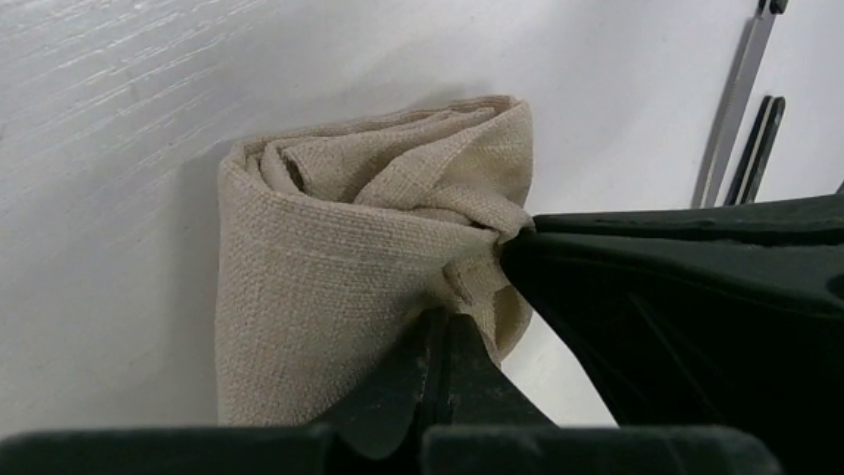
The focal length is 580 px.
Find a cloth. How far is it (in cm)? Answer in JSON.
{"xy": [363, 224], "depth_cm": 10.2}
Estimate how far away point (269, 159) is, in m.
0.107
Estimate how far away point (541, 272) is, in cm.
12.7
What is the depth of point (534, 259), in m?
0.127
